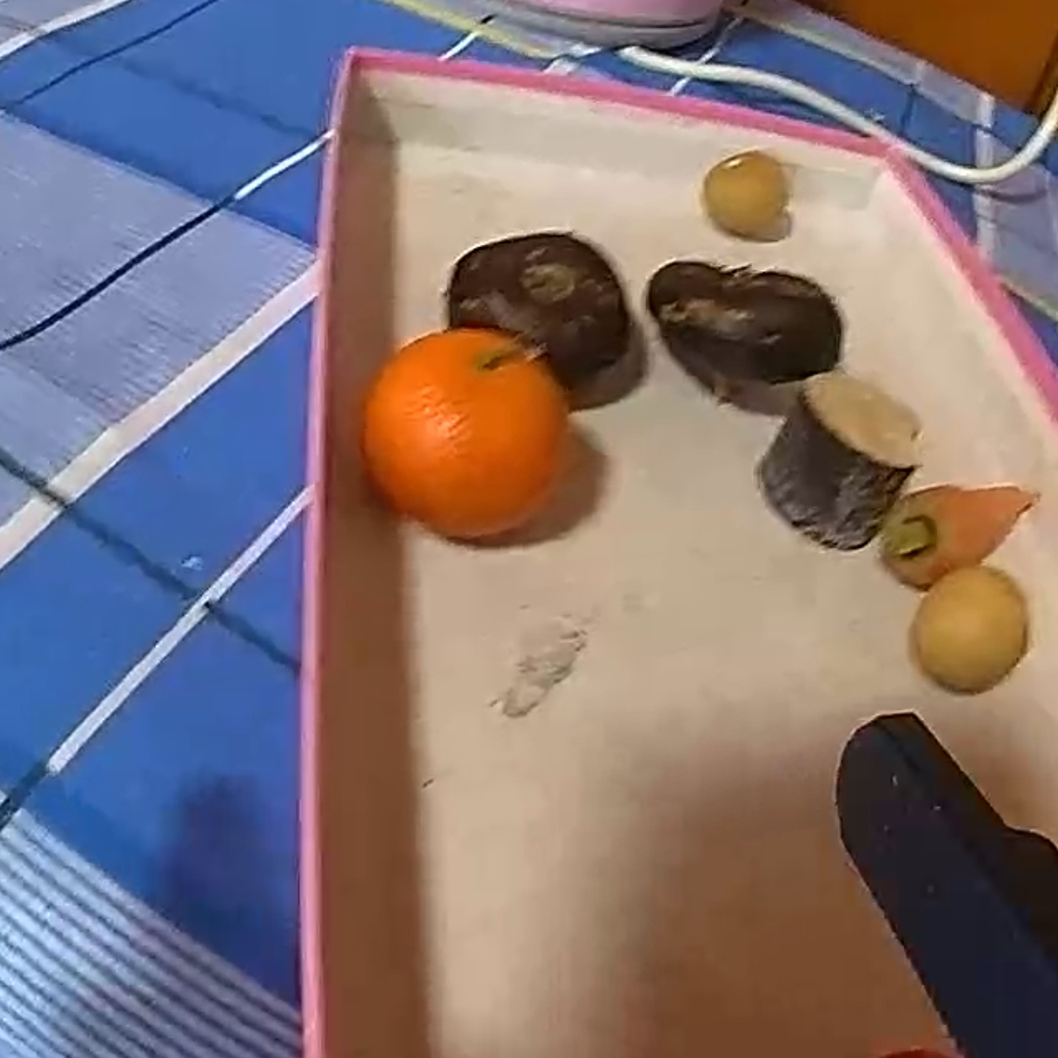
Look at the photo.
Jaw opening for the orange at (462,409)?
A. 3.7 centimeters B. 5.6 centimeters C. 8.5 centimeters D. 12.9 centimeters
A.
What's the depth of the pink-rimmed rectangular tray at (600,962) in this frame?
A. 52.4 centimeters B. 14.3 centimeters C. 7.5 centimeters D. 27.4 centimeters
B.
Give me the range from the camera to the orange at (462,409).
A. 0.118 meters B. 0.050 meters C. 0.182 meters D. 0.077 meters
C.
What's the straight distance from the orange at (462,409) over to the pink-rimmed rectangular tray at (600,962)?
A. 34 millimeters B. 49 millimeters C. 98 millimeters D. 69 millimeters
C.
